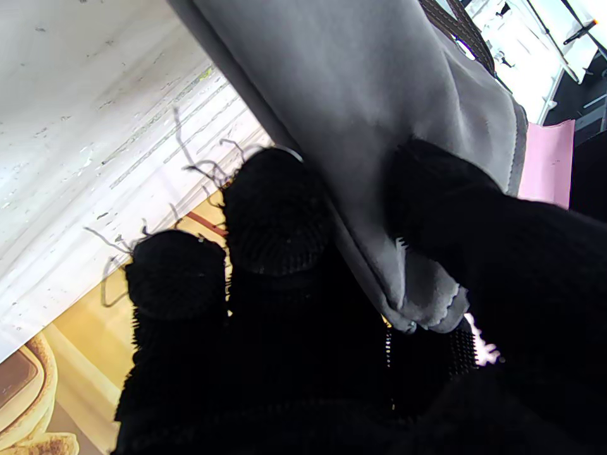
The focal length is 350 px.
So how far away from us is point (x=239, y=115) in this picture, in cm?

43.2

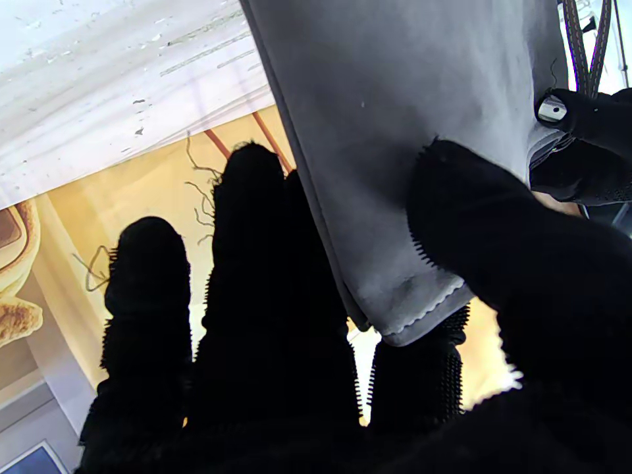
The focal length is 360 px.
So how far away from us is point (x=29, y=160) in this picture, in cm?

31.3

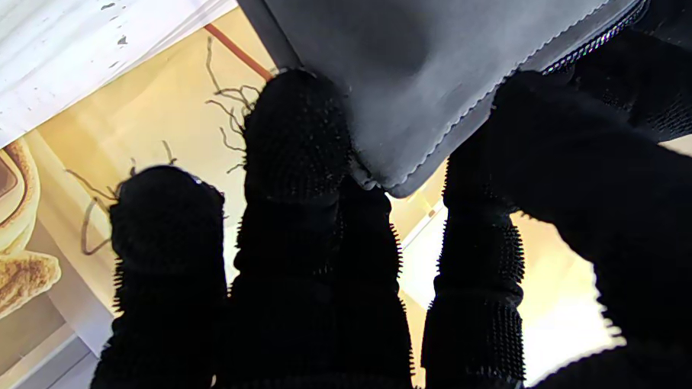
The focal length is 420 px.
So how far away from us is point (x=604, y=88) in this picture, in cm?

17.2

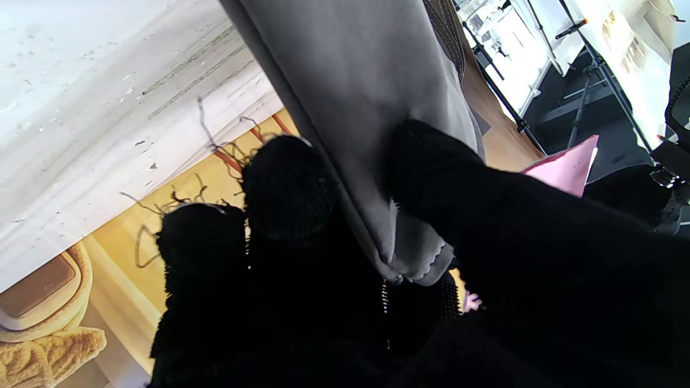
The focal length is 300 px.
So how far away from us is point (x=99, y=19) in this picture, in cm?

16.2

